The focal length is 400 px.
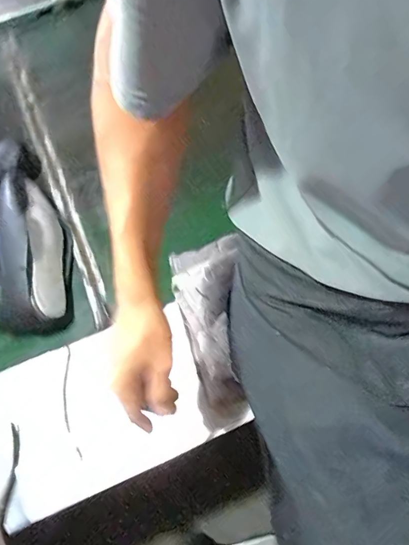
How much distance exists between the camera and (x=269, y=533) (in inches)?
35.37

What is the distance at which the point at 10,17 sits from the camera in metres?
1.004

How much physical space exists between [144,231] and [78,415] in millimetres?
350

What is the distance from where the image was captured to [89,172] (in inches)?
32.29

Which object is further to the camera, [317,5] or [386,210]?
[386,210]

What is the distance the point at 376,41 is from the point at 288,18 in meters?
0.046

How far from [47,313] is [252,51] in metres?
0.527

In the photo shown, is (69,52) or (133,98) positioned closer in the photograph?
(133,98)

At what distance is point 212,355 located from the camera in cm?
57.2

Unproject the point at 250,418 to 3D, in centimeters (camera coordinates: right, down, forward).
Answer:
(6.9, 22.1, 56.8)

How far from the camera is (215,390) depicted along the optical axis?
0.562 meters

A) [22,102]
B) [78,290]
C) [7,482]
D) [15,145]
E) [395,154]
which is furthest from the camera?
[22,102]

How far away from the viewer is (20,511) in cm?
55.2

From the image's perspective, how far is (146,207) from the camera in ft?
1.299

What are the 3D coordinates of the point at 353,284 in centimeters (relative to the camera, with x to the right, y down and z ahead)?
(14.5, 1.3, 37.5)

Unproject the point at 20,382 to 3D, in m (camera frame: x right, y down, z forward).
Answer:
(-0.287, 0.178, 0.638)

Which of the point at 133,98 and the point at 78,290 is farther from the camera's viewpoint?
the point at 78,290

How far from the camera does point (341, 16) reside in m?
0.203

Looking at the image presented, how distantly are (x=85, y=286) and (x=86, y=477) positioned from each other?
31.0 cm

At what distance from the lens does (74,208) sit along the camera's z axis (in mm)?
792

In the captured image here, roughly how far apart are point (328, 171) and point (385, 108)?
67 mm

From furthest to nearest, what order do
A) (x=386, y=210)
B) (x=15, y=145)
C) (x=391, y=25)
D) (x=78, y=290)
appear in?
(x=15, y=145), (x=78, y=290), (x=386, y=210), (x=391, y=25)

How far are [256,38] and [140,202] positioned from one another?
19.1 centimetres
